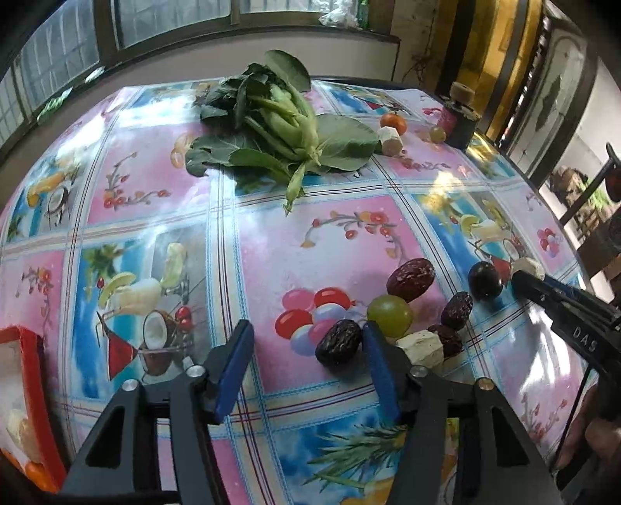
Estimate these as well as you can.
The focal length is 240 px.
The dark dried jujube seen at 337,348 length?
Roughly 2.6cm

Distance of the dark dried jujube seen at 337,348 from the lens?
Roughly 10.6cm

